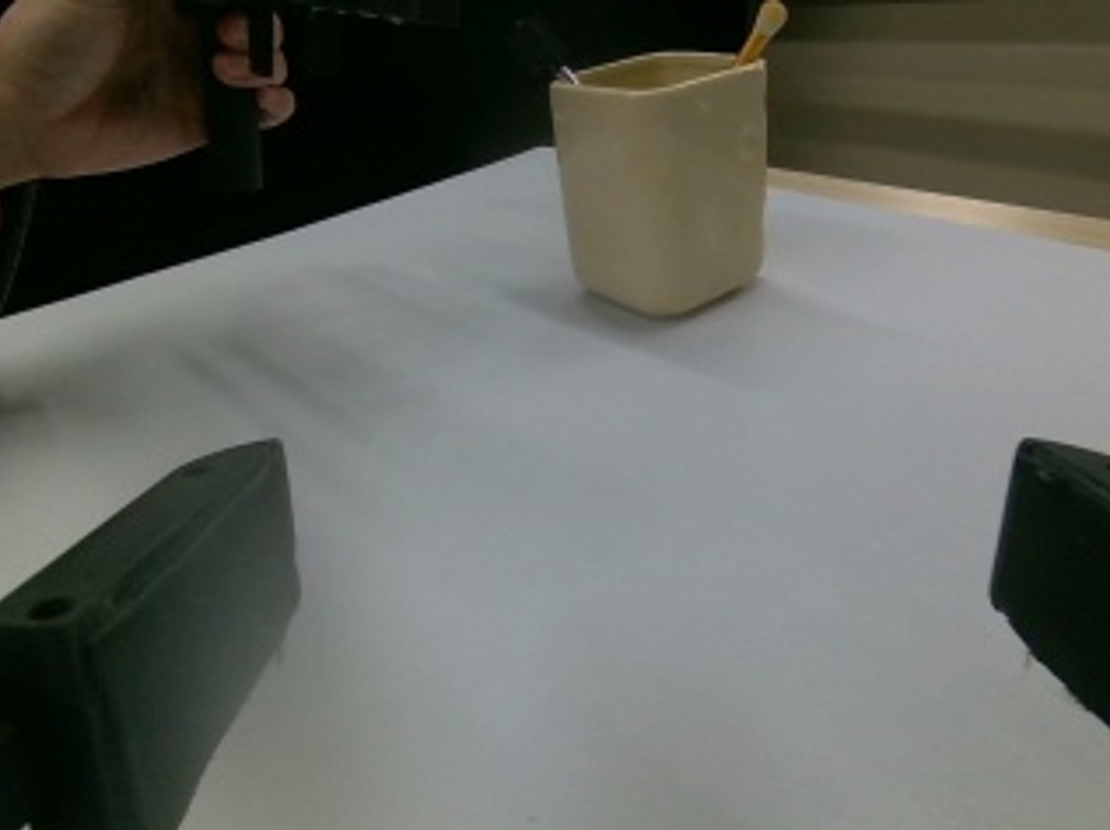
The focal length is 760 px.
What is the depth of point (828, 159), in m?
1.633
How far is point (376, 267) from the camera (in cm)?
49.9
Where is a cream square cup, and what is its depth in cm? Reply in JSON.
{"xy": [663, 117], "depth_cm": 32.3}
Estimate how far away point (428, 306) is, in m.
0.436
